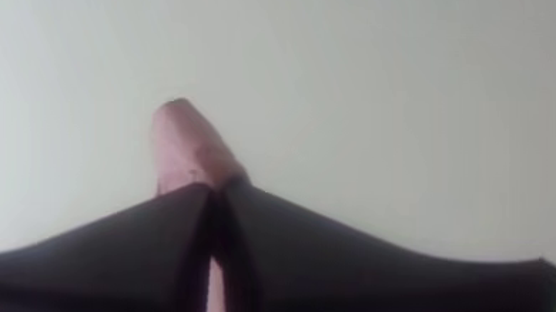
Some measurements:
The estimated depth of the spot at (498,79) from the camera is 23.5 in.
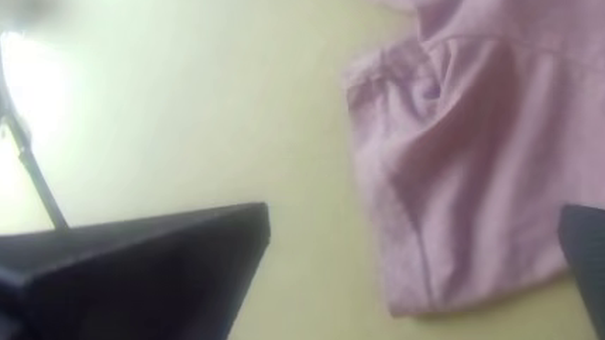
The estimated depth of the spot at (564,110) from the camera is 8.7 in.
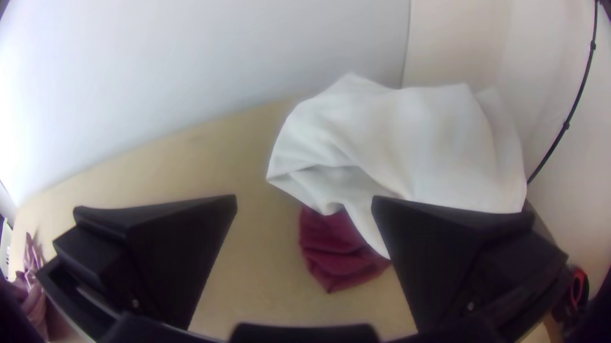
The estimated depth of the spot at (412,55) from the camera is 23.4 in.
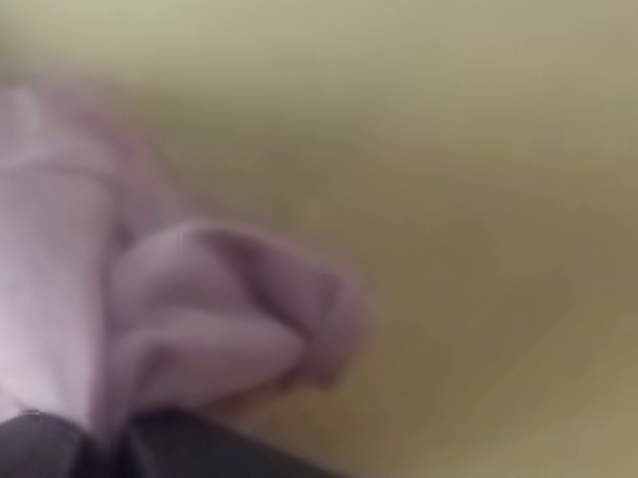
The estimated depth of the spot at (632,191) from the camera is 10.5 in.
